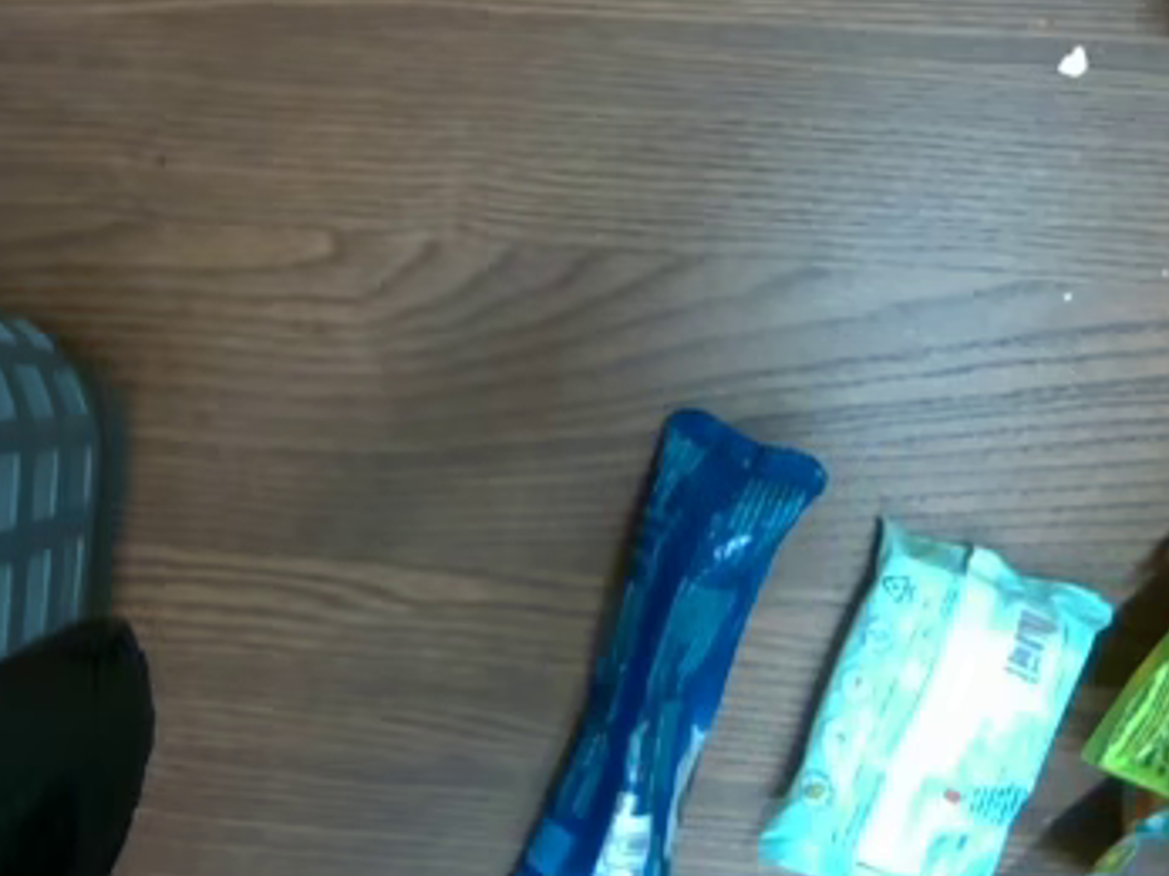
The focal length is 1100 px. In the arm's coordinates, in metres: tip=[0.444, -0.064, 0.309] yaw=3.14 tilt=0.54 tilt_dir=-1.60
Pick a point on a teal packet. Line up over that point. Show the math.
Teal packet: at (968, 641)
Spot straight below the gripper: (694, 464)
Error right in the image ≈ 0.094 m
Error up in the image ≈ -0.060 m
Image right, in the arm's axes = (cos(yaw), sin(yaw)) = (cos(3.14), sin(3.14)) = (-1.000, 0.002)
Image up, in the arm's axes = (-sin(yaw), cos(yaw)) = (-0.002, -1.000)
Move = error right × image right + error up × image up = 0.094 × (-1.000, 0.002) + (-0.060) × (-0.002, -1.000) = (-0.094, 0.060) m
New position = tip + move = (0.444, -0.064) + (-0.094, 0.060) = (0.350, -0.004) m
Length of the move = √((-0.094)² + 0.060²) = 0.112 m
Lined up before moving (within 0.02 m)? 0.112 ≥ 0.02, so no
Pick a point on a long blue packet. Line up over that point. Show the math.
Long blue packet: at (739, 490)
Spot straight below the gripper: (694, 464)
Error right in the image ≈ 0.015 m
Error up in the image ≈ -0.009 m
Image right, in the arm's axes = (cos(yaw), sin(yaw)) = (cos(3.14), sin(3.14)) = (-1.000, 0.002)
Image up, in the arm's axes = (-sin(yaw), cos(yaw)) = (-0.002, -1.000)
Move = error right × image right + error up × image up = 0.015 × (-1.000, 0.002) + (-0.009) × (-0.002, -1.000) = (-0.015, 0.009) m
New position = tip + move = (0.444, -0.064) + (-0.015, 0.009) = (0.429, -0.055) m
Length of the move = √((-0.015)² + 0.009²) = 0.017 m
Lined up before moving (within 0.02 m)? 0.017 < 0.02, so yes
